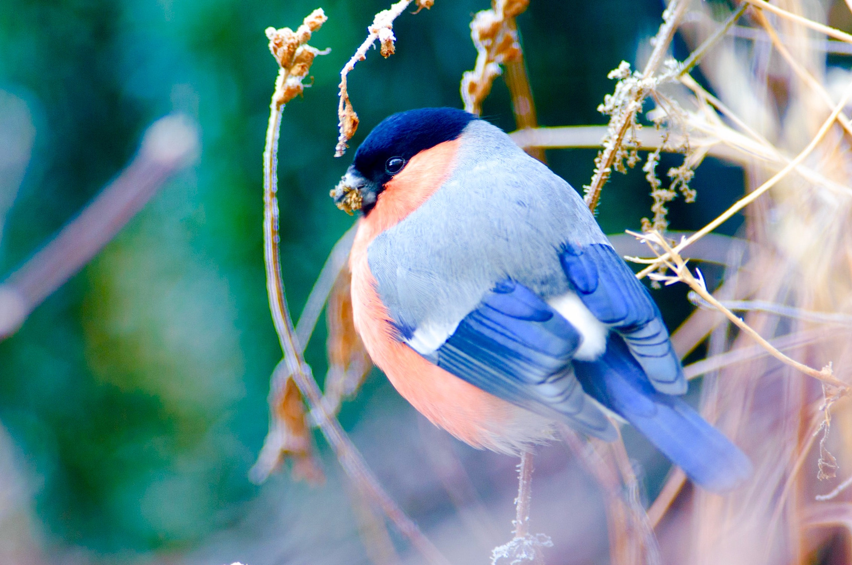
Question: Guess how far pixel (x=610, y=382) is from the lens. Use millimeters. Roughly is fine. Don't use digits.
Answer: two hundred twenty-eight millimetres

Question: What distance separates pixel (x=437, y=270) from the camera? Use millimeters. Roughly is fine. Don't use digits.
Answer: two hundred forty-four millimetres

Question: How much distance separates the camera from the bullfinch? Use millimeters. Roughly is fine. Don't use digits.
Answer: two hundred thirty-five millimetres

Question: How far does pixel (x=651, y=363) lie from the point of view of this shot? Use millimeters. Roughly is fine. Don't use digits.
Answer: two hundred twenty-three millimetres

Question: Is pixel (x=522, y=357) in excess of 100 millimetres from the lens? Return a boolean.
Answer: true

Question: The bullfinch at (x=508, y=299) from pixel (x=522, y=357), distance? Use millimeters. Roughly is fine. Don't use digits.
Answer: sixteen millimetres

